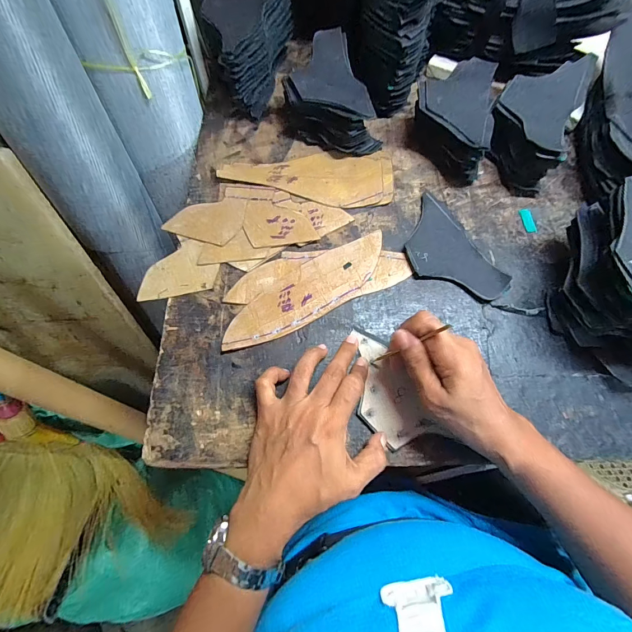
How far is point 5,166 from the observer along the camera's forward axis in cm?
31.8

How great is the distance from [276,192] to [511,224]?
0.958 ft

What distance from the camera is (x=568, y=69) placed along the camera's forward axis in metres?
0.376

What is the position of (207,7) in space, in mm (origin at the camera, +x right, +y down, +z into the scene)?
(-137, -389, 404)

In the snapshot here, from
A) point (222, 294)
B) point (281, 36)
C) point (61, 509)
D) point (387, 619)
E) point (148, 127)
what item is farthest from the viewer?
point (61, 509)

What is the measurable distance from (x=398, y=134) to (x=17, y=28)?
0.408 meters

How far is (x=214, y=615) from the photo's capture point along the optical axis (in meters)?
0.230

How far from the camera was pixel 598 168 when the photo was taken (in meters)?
0.373

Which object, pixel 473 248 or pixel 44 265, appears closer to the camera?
pixel 473 248

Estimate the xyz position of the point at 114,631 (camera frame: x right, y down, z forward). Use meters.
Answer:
(-0.528, 0.826, 0.882)

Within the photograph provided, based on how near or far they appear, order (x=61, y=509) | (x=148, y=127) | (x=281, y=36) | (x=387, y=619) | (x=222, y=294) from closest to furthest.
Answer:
(x=387, y=619) < (x=222, y=294) < (x=148, y=127) < (x=281, y=36) < (x=61, y=509)

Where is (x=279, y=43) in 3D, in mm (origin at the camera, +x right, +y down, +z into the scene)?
(-51, -383, 449)

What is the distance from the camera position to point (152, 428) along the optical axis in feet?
1.008

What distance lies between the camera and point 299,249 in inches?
14.78

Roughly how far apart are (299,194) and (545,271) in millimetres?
305

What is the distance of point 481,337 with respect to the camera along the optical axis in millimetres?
339

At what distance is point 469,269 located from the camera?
36.1 cm

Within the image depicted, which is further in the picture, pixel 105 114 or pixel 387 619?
pixel 105 114

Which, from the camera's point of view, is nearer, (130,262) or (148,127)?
(148,127)

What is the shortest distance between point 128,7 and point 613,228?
0.515 m

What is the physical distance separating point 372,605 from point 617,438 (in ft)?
0.911

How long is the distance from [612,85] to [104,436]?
91.2 cm

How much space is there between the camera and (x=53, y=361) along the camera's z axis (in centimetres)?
62.9
